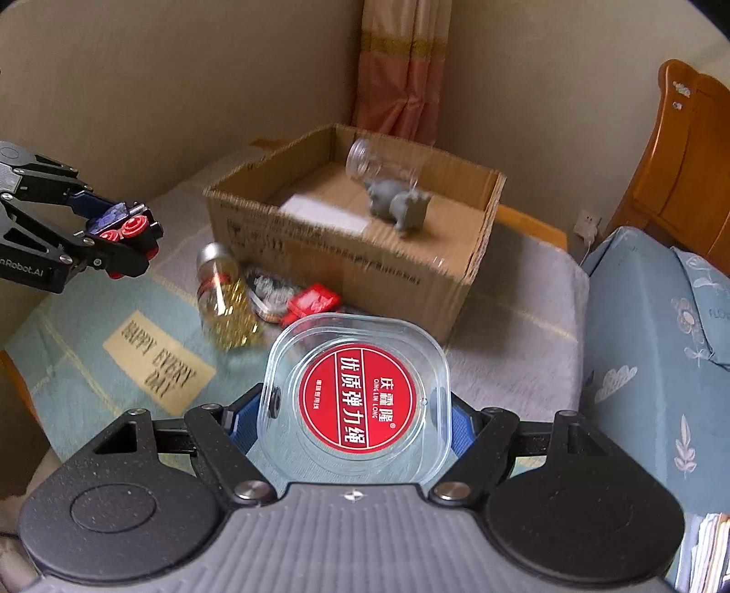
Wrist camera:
Where along the depth axis is the surface at (x=322, y=331), counting from the camera, in mm? Answer: 125
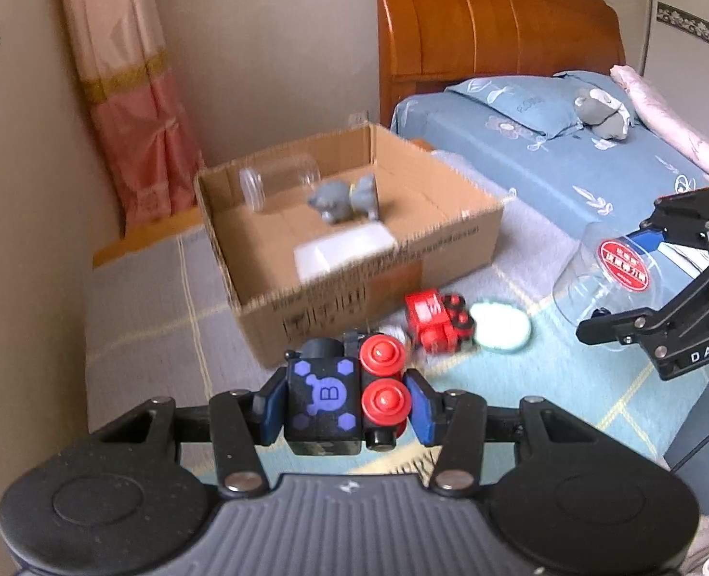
Where along the depth axis is the surface at (x=343, y=191), counting from the camera, in mm? Answer: 364
